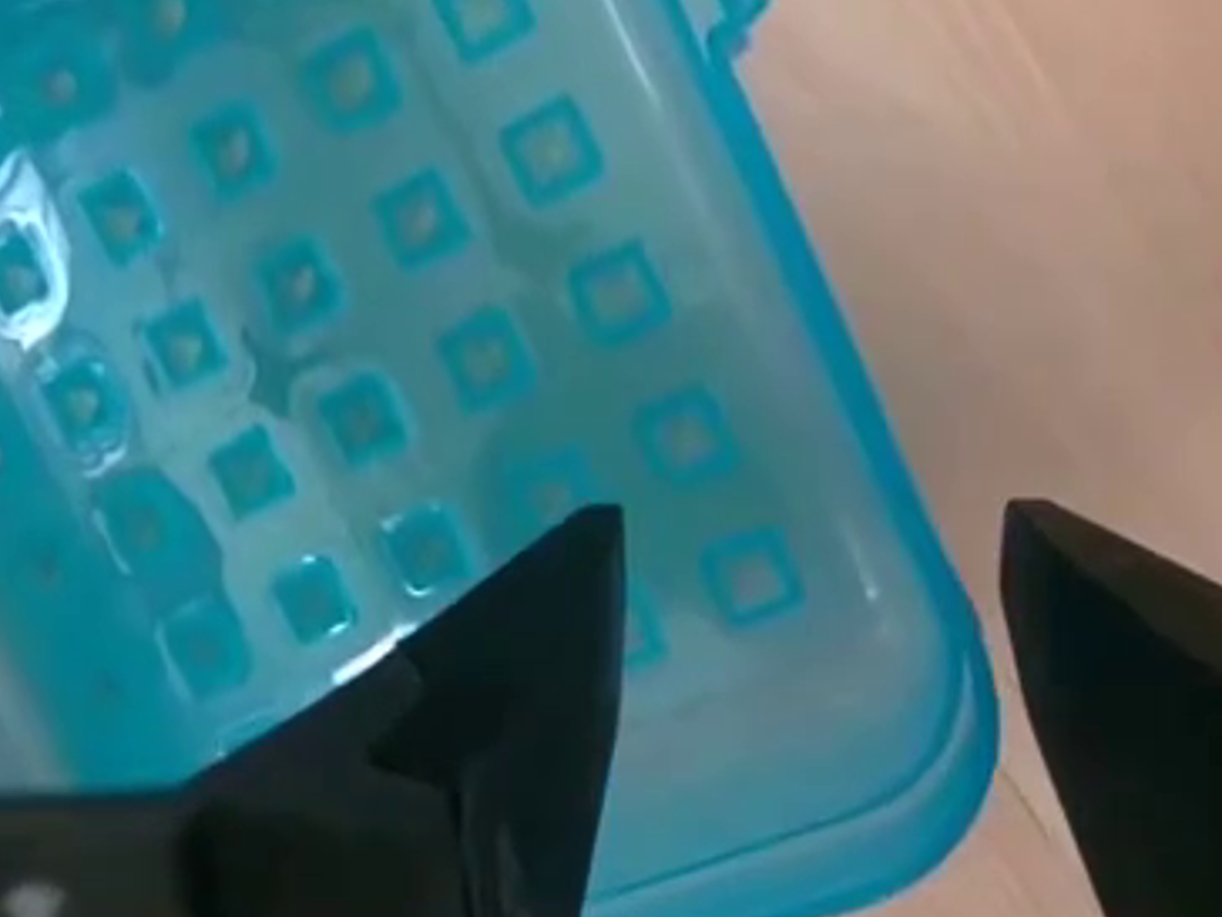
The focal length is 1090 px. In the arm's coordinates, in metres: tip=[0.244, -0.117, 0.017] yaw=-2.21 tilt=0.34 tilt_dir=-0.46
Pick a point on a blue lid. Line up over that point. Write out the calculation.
Blue lid: at (229, 246)
Going straight down, the gripper lands at: (818, 522)
Offset right in the image ~ -0.074 m
Offset up in the image ~ 0.035 m
Image right, in the arm's axes = (cos(yaw), sin(yaw)) = (cos(-2.21), sin(-2.21)) = (-0.597, -0.803)
Image up, in the arm's axes = (-sin(yaw), cos(yaw)) = (0.803, -0.597)
Move = offset right * image right + offset up * image up = -0.074 * (-0.597, -0.803) + 0.035 * (0.803, -0.597) = (0.072, 0.039) m
Target = tip + move = (0.244, -0.117) + (0.072, 0.039) = (0.316, -0.078) m
Length of the move = sqrt(0.072**2 + 0.039**2) = 0.082 m
Lined up before the move (within 0.02 m)? 0.082 >= 0.02, so no
